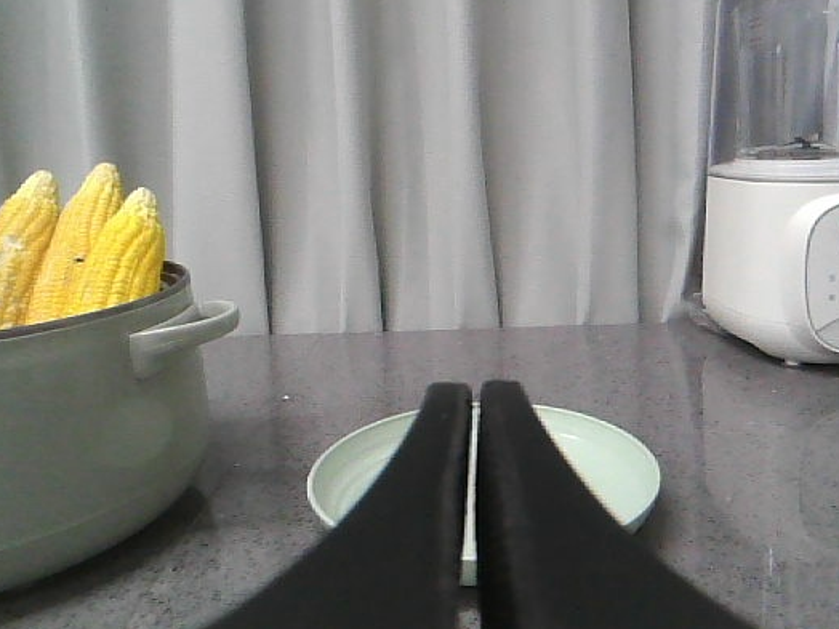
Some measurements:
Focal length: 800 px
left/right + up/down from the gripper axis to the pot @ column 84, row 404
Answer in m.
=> Left 0.185 metres / down 0.139 metres.
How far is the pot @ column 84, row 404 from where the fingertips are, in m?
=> About 0.328 metres.
